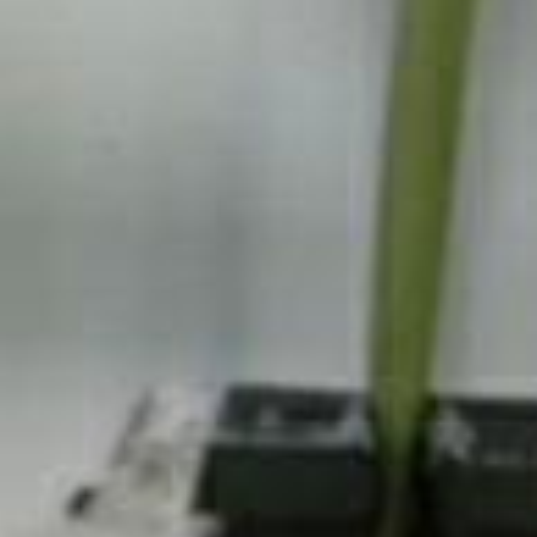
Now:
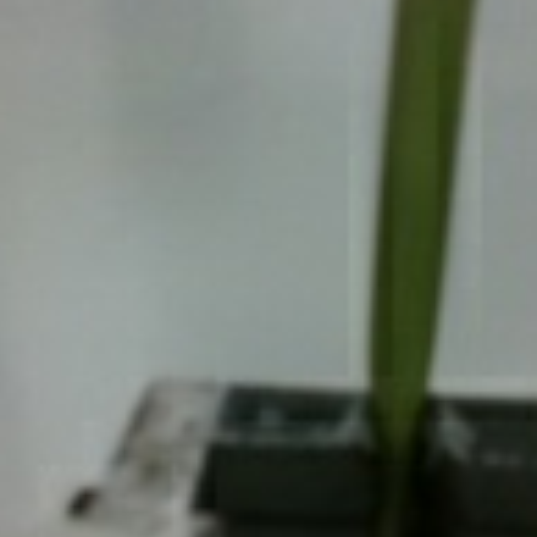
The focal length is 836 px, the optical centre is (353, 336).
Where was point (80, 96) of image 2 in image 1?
out of view
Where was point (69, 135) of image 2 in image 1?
out of view
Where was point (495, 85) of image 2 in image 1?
out of view
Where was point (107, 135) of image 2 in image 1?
out of view
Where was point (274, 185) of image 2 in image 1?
out of view
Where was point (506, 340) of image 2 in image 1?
out of view
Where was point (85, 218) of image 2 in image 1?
out of view
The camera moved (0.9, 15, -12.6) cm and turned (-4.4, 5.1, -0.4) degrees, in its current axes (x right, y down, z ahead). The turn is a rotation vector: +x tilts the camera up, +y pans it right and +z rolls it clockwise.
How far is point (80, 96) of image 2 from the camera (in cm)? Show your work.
Same point in image 1: out of view, so can't triangulate
Depth by eye ≈ 26.3 cm
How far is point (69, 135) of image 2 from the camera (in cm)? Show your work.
Same point in image 1: out of view, so can't triangulate
Depth by eye ≈ 26.9 cm
